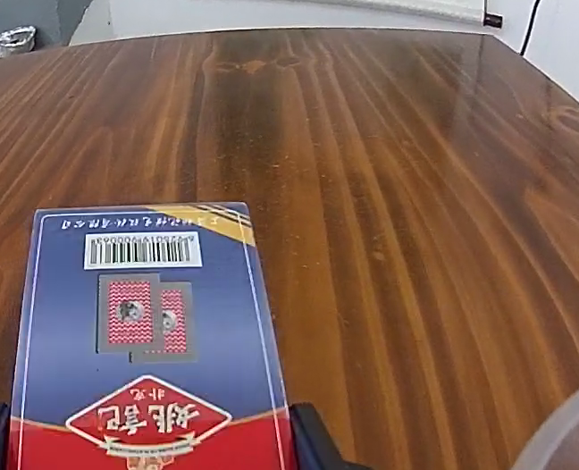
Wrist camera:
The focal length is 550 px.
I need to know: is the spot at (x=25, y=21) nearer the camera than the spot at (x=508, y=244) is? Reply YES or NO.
NO
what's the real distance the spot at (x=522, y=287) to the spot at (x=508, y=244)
Approx. 3.6 centimetres
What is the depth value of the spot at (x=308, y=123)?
Approx. 41.1 centimetres
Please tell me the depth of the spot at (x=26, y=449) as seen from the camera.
Approx. 8.7 centimetres
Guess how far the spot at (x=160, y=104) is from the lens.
Approx. 44.6 centimetres
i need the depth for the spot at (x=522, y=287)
Approx. 26.2 centimetres
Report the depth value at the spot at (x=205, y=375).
Approx. 10.2 centimetres
